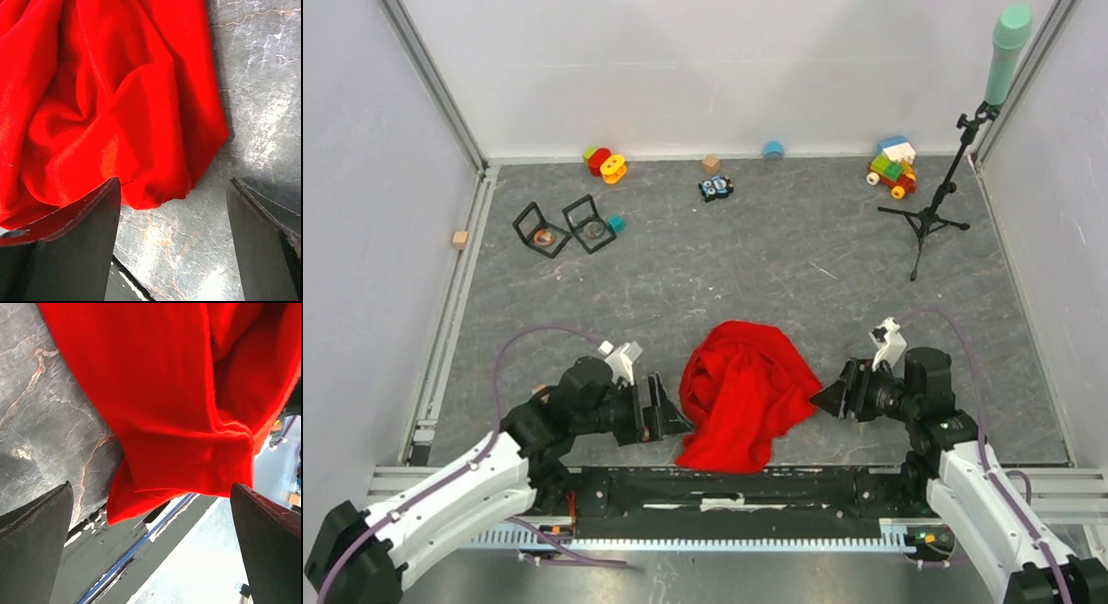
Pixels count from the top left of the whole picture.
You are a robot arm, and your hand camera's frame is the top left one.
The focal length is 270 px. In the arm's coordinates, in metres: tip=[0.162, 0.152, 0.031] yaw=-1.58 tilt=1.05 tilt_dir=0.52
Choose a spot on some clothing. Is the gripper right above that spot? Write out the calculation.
Clothing: pixel (81, 106)
Where the gripper would land: (185, 179)
Gap right in the image ~ -0.072 m
Gap up in the image ~ 0.046 m
Image right, in the arm's axes = (cos(yaw), sin(yaw)) = (cos(-1.58), sin(-1.58)) = (-0.009, -1.000)
Image up, in the arm's axes = (-sin(yaw), cos(yaw)) = (1.000, -0.009)
Move = gap right * image right + gap up * image up = -0.072 * (-0.009, -1.000) + 0.046 * (1.000, -0.009) = (0.047, 0.072) m
Target = tip + move = (0.162, 0.152) + (0.047, 0.072) = (0.209, 0.224) m
Distance to move = sqrt(0.047**2 + 0.072**2) = 0.086 m
Lined up (within 0.02 m)? 0.086 >= 0.02, so no
